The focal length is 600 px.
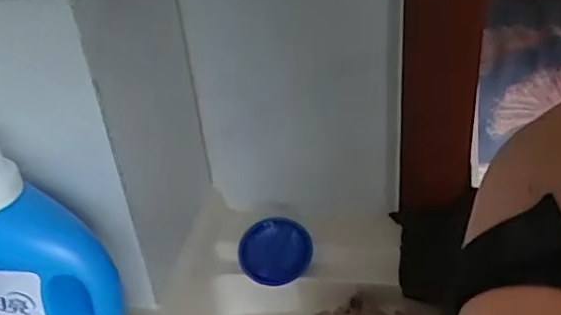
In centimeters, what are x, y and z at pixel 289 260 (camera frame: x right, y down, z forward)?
(1.0, 11.9, 70.0)

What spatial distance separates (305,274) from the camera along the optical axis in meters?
0.697

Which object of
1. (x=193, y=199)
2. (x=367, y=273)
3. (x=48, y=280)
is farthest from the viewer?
(x=193, y=199)

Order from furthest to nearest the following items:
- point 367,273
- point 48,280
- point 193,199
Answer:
point 193,199, point 367,273, point 48,280

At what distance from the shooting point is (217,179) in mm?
784

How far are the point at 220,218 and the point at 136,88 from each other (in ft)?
0.681

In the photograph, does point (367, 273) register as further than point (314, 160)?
No

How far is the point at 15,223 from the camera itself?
449 millimetres

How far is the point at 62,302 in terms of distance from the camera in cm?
47.4

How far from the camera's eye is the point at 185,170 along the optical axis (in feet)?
2.457

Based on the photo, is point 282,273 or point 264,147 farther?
point 264,147

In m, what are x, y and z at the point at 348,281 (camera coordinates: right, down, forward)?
(0.076, 0.139, 0.682)

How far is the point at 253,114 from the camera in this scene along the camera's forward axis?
2.469 ft

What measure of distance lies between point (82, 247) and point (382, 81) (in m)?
0.422

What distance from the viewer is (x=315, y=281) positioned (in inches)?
27.05

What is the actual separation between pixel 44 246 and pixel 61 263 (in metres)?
0.018

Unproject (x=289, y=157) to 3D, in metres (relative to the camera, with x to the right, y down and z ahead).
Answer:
(0.011, 0.000, 0.791)

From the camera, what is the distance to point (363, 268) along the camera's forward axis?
2.262ft

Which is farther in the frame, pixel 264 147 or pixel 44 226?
pixel 264 147

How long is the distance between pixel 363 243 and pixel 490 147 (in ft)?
3.762

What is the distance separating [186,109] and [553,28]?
136.9cm

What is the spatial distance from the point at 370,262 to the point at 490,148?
1163 mm

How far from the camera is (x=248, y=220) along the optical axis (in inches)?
30.36
